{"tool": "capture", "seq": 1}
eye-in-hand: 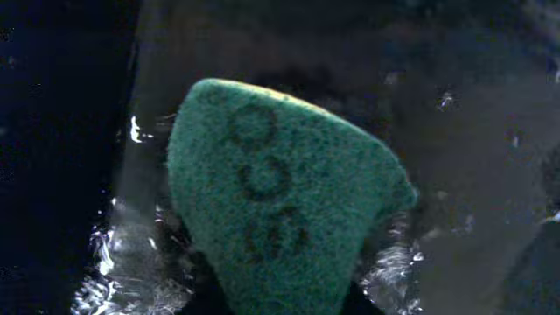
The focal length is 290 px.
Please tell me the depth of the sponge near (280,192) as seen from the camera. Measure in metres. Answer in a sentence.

The sponge near (280,192) sits about 0.068 m away.

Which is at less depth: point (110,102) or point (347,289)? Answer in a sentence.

I'd say point (347,289).

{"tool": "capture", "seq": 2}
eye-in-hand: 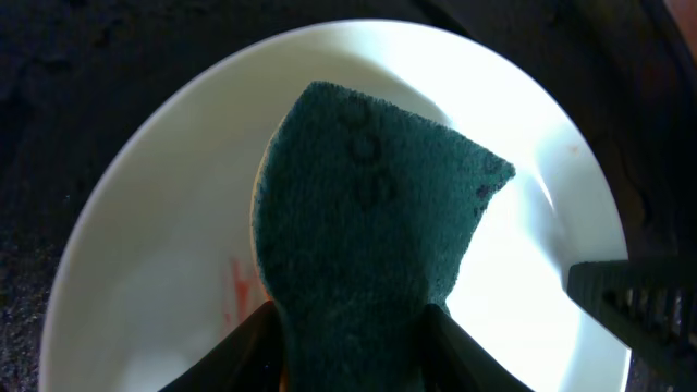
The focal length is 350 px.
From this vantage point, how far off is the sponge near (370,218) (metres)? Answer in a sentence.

The camera is 0.083 m from the sponge near (370,218).

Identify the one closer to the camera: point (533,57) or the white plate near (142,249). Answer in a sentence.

The white plate near (142,249) is closer.

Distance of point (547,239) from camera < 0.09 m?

no

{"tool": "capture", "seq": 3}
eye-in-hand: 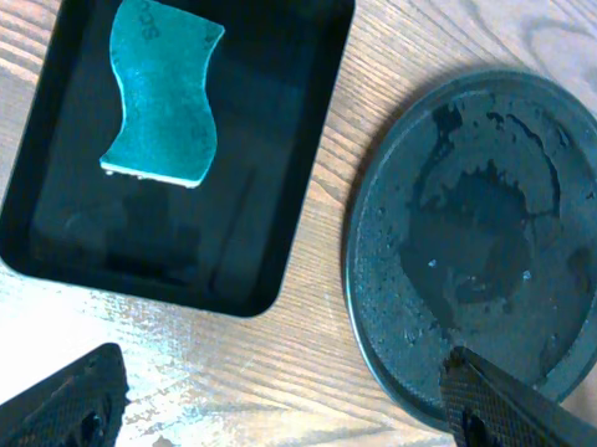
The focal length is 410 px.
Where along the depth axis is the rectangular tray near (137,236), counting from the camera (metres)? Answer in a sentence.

I'd say 0.297 m.

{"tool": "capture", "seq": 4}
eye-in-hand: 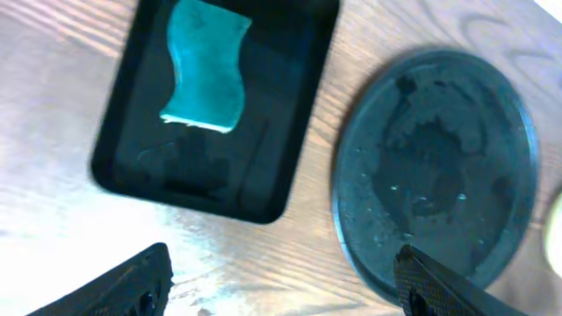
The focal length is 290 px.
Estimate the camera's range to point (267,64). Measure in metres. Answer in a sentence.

It's 0.323 m away.

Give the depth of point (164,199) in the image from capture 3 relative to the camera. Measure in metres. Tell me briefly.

0.302 m from the camera.

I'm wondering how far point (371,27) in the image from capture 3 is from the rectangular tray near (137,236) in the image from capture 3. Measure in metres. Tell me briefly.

Looks like 0.268 m.

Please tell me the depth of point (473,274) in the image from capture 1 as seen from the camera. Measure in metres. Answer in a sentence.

The depth is 0.102 m.

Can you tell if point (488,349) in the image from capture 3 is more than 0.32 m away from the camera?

yes

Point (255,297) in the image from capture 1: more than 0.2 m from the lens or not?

no

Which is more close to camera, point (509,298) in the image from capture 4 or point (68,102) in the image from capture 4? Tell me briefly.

point (68,102) in the image from capture 4

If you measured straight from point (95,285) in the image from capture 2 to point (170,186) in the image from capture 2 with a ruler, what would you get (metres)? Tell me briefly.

roughly 0.033 m

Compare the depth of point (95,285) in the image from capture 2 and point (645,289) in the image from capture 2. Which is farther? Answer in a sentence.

The more distant is point (645,289) in the image from capture 2.

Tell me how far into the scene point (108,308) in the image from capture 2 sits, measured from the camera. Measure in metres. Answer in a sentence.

It's about 0.096 m away.

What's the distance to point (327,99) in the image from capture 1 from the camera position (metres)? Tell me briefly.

Close to 0.085 m.

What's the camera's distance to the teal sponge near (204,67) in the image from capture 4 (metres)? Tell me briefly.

Roughly 0.276 m from the viewpoint.

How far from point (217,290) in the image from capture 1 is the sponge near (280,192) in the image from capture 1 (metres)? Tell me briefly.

0.026 m or so.

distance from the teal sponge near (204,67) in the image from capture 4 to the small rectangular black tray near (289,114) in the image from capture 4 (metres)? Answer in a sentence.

I'd say 0.108 m.

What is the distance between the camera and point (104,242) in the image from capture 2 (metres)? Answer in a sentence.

The depth is 0.095 m.

